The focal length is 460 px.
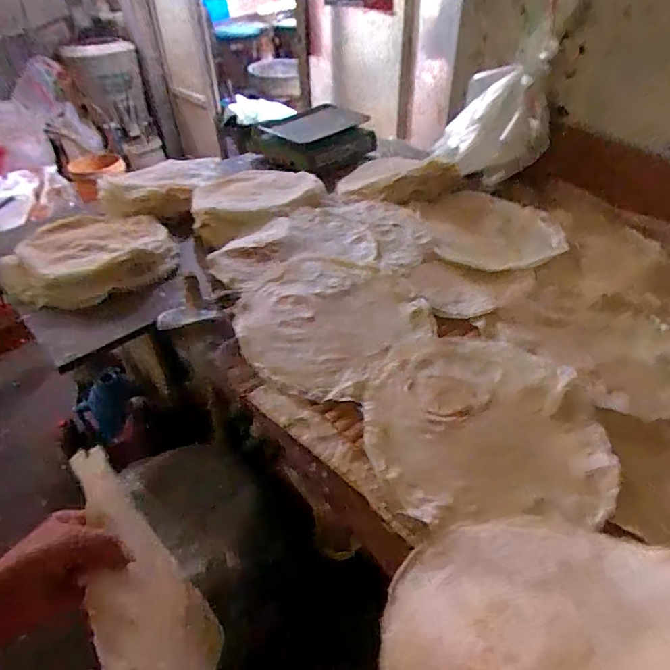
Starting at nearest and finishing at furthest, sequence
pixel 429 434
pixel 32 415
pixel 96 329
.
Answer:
pixel 429 434 → pixel 96 329 → pixel 32 415

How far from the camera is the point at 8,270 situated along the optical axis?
45.24 inches

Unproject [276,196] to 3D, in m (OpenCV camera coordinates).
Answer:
(-0.155, -0.365, 1.217)

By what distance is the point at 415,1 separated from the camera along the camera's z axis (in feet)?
4.821

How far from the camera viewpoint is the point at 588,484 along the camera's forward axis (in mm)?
629

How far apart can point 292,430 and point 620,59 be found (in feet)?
4.114

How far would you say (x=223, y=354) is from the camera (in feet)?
2.505

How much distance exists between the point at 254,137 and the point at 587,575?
1776 mm

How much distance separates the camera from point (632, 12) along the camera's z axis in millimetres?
1099

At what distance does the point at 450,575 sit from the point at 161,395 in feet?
3.424

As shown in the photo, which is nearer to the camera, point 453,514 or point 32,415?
point 453,514

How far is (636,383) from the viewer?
777 mm

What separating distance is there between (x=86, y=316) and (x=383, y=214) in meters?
0.752

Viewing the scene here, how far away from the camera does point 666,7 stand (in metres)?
1.082

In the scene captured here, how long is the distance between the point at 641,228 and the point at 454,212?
18.88 inches

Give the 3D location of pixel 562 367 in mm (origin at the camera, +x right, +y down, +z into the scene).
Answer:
(378, 54, 763)

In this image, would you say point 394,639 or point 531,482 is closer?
point 394,639

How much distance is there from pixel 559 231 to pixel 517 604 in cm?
94.5

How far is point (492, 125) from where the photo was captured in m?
1.310

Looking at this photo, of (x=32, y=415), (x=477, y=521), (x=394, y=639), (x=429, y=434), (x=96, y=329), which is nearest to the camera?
(x=394, y=639)

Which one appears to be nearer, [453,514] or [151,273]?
[453,514]

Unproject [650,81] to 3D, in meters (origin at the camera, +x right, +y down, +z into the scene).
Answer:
(0.811, -0.651, 1.181)

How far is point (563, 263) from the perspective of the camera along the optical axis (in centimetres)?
103.7
